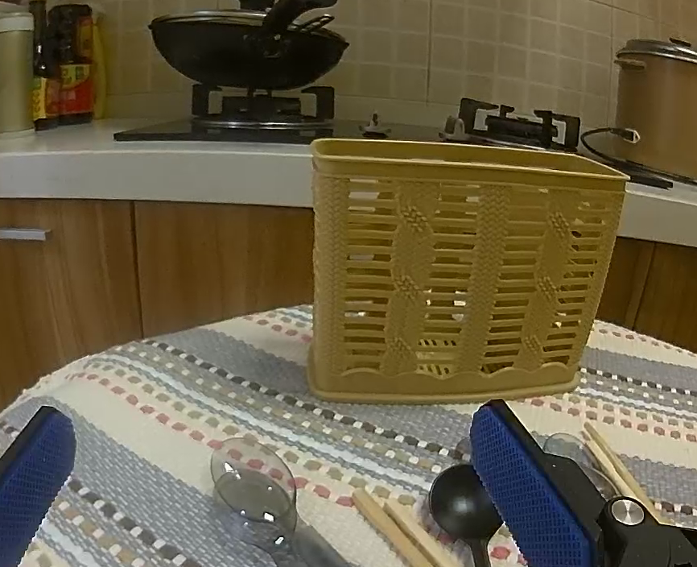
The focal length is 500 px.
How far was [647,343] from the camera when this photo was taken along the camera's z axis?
36.6 centimetres

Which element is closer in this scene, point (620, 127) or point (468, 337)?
point (468, 337)

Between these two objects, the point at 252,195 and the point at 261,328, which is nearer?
the point at 261,328

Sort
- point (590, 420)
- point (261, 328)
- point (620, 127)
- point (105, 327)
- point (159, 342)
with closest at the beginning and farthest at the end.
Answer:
1. point (590, 420)
2. point (159, 342)
3. point (261, 328)
4. point (105, 327)
5. point (620, 127)

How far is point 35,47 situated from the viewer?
2.129 feet

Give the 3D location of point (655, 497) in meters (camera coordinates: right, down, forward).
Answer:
(0.173, 0.115, 0.216)

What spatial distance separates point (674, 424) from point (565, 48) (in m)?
0.954

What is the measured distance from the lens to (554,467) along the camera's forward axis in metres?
0.086

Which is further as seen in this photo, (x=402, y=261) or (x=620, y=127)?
(x=620, y=127)

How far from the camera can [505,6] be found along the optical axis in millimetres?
918

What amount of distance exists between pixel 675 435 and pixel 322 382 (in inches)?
9.36

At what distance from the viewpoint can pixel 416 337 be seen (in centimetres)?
27.9

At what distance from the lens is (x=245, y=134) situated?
54.1 cm

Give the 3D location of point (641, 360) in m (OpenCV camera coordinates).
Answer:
(0.236, 0.061, 0.343)

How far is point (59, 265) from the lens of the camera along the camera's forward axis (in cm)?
49.4

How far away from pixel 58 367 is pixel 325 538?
19.60 inches

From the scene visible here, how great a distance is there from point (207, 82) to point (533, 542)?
0.721 metres

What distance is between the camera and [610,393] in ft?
1.007

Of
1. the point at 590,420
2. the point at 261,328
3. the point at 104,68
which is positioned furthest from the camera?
the point at 104,68

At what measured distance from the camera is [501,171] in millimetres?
242

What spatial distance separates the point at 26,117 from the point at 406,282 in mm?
688

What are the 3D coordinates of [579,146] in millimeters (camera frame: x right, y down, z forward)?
(409, -232, 775)

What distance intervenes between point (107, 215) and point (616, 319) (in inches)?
23.69
